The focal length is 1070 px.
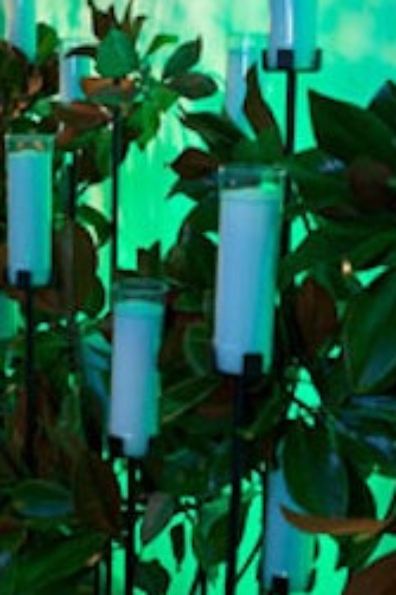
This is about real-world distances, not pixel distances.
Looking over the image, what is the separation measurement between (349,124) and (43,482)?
481mm

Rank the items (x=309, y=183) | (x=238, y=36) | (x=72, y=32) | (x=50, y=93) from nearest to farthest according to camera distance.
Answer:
(x=309, y=183), (x=238, y=36), (x=50, y=93), (x=72, y=32)

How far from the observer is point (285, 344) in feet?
2.96

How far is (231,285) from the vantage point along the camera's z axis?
820 mm

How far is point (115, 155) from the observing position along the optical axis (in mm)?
1310

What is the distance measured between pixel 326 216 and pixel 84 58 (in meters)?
0.89

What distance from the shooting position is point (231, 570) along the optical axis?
2.98 ft

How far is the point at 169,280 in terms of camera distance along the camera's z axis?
3.51 feet

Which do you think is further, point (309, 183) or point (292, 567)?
point (292, 567)

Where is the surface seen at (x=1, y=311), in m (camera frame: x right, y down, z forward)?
(-0.27, 0.02, 1.48)

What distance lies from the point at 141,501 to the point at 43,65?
0.92 m

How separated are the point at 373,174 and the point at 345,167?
5cm

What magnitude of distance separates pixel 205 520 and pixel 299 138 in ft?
3.15

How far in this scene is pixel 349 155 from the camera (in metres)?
0.81

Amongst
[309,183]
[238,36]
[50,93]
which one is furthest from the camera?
[50,93]

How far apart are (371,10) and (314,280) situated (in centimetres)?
69

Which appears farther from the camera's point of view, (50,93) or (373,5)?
(50,93)

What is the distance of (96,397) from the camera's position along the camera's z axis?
3.91ft

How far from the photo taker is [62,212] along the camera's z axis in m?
1.73

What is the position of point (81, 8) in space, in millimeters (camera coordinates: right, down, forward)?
(-271, -676, 2476)

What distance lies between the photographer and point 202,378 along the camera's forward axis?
900 millimetres

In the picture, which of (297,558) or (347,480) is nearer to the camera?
(347,480)

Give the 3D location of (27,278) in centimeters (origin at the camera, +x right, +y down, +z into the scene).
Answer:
(-18, -2, 115)
